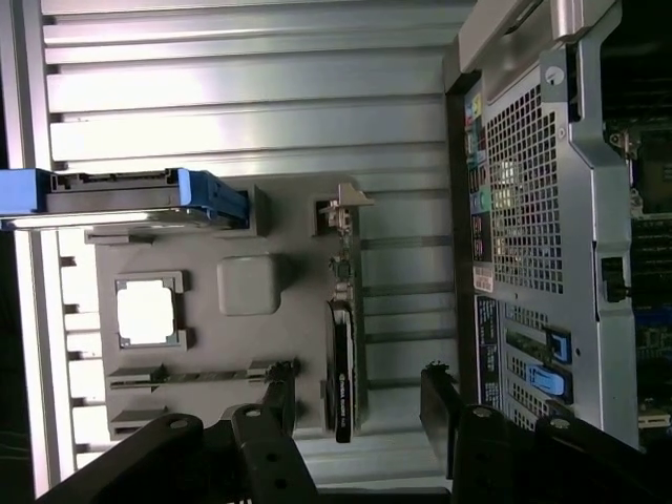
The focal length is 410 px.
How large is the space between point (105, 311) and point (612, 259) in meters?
0.35

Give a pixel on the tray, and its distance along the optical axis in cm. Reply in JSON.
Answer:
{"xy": [284, 336], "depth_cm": 34.4}

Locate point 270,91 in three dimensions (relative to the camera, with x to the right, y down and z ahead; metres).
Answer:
(-0.054, -0.138, 0.343)

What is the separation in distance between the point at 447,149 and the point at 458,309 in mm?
128

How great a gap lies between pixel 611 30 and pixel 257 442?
233mm

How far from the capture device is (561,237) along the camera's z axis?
20.5 cm

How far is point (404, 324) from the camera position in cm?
35.0

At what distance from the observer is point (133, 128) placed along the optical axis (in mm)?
344

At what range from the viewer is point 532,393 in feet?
0.92

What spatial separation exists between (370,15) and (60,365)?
39.4 centimetres

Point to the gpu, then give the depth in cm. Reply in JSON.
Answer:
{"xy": [342, 368], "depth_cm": 26.8}

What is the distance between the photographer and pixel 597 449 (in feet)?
0.28

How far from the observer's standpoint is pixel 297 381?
1.133 ft

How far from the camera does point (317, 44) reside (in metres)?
0.34

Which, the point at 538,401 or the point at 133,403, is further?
the point at 133,403

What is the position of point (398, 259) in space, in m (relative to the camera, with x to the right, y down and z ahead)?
(0.053, 0.002, 0.348)

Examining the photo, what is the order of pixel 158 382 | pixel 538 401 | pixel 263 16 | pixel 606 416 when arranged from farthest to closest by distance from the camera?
1. pixel 263 16
2. pixel 158 382
3. pixel 538 401
4. pixel 606 416

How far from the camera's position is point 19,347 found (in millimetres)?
358

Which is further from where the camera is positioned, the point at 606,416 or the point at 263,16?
the point at 263,16
